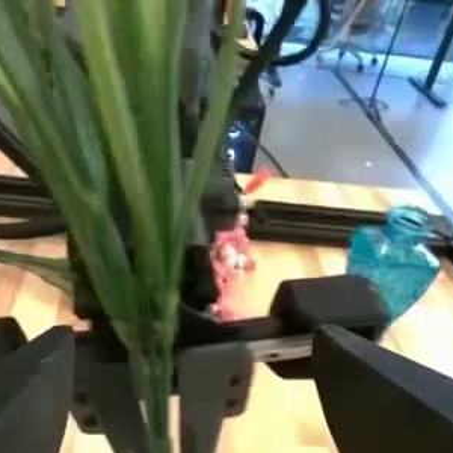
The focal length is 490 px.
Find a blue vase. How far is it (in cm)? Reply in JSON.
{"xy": [391, 257], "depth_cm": 47.6}
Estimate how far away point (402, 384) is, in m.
0.077
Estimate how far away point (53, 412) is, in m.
0.088
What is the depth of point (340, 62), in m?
4.187
